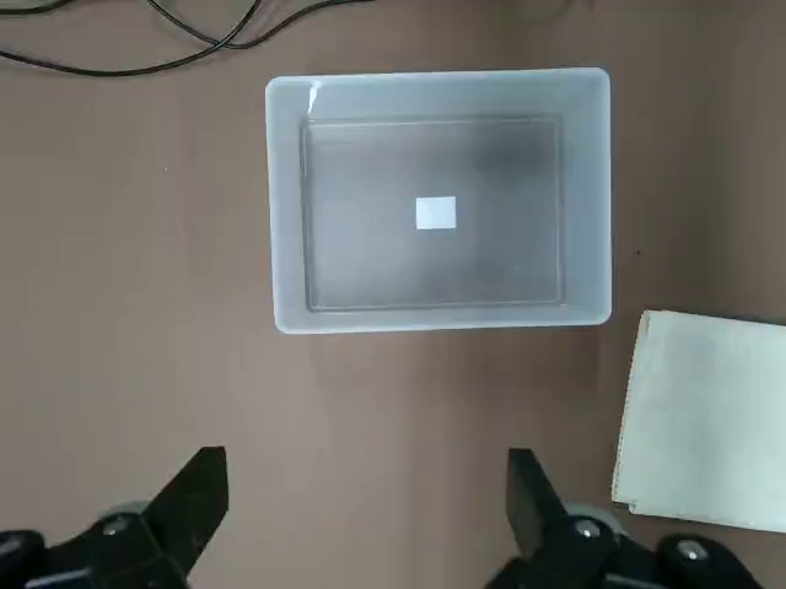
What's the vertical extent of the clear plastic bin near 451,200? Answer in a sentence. Its top is 3.7 inches up.
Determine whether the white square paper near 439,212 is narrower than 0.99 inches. no
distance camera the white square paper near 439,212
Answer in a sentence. The depth is 21.7 inches.
